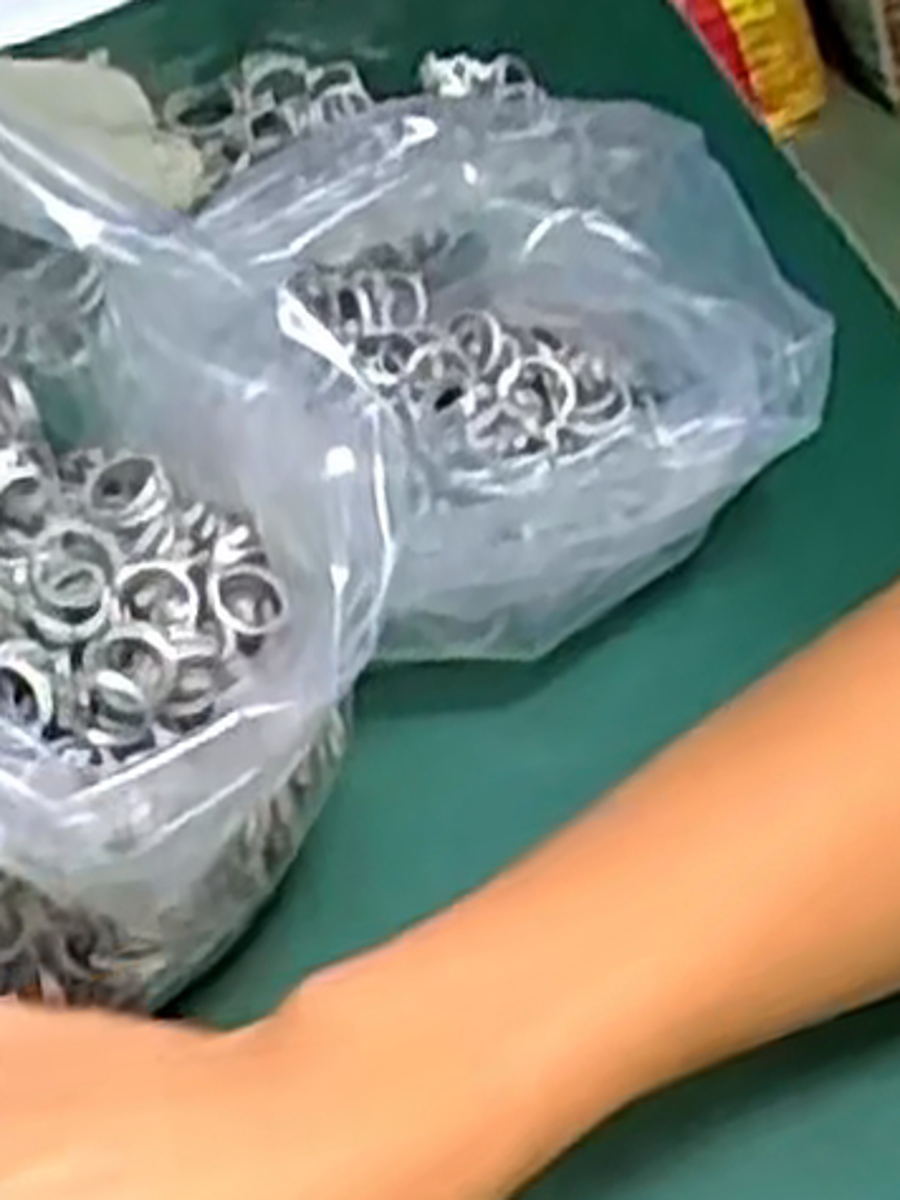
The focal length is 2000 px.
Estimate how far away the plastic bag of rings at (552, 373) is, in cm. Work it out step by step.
Opposite edges: (339, 115), (565, 643)
Actual size ≈ 13.9 cm
Apparent size = √((565 − 339)² + (643 − 115)²) = 574 px
Distance = focal length × actual size / apparent size = 2000 × 13.9 / 574 = 48.4 cm
